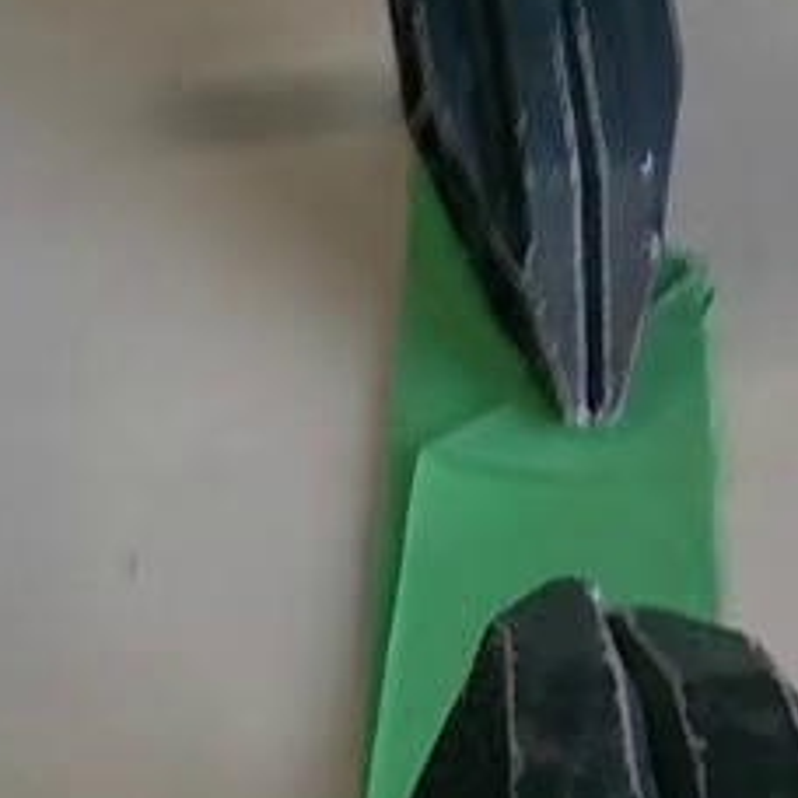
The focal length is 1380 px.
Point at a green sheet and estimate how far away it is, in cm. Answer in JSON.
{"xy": [505, 502], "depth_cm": 16.0}
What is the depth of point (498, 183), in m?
0.156
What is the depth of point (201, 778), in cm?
14.1
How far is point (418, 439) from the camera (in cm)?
16.5
